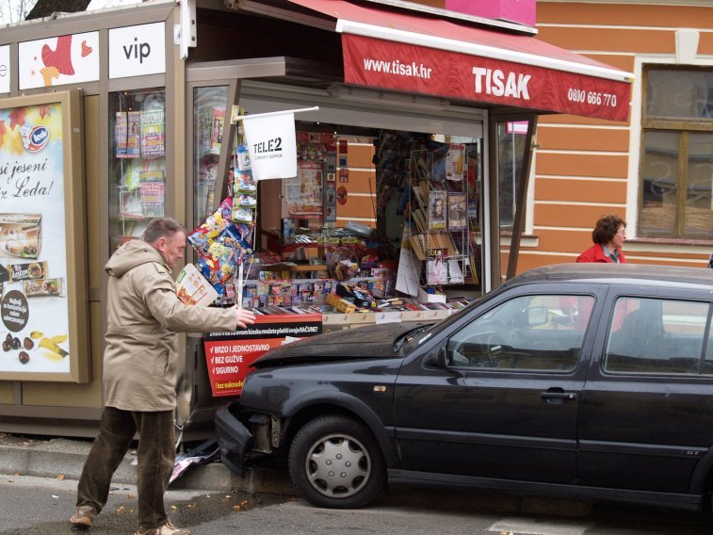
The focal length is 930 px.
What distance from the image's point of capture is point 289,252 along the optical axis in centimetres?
849

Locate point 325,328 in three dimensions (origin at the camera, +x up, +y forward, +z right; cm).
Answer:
(-49, 757, -25)

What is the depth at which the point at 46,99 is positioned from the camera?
6.98 meters

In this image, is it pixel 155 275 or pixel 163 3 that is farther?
pixel 163 3

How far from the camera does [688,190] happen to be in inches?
490

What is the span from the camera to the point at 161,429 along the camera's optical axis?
5123 millimetres

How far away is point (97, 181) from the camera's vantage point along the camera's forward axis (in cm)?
700

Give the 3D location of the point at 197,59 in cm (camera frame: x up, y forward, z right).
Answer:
(155, 696, -119)

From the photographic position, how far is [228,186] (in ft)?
21.9

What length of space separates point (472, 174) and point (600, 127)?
11.8ft

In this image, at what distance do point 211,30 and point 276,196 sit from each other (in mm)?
1906

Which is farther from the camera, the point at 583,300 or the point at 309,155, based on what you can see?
the point at 309,155

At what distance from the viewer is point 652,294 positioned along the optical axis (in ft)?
17.1

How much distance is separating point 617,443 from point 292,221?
433 centimetres

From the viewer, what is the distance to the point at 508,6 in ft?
30.0

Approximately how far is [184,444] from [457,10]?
5369 millimetres

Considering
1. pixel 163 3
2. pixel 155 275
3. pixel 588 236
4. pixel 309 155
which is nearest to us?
pixel 155 275

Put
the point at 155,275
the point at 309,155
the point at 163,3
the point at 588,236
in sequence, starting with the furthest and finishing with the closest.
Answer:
the point at 588,236, the point at 309,155, the point at 163,3, the point at 155,275

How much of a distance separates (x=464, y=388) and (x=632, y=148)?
7.71 meters

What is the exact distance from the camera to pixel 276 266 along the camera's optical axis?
805 cm

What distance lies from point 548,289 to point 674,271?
78cm

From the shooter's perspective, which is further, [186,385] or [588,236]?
[588,236]

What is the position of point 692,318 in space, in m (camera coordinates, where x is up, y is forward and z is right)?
(-0.28, 5.11, 1.84)
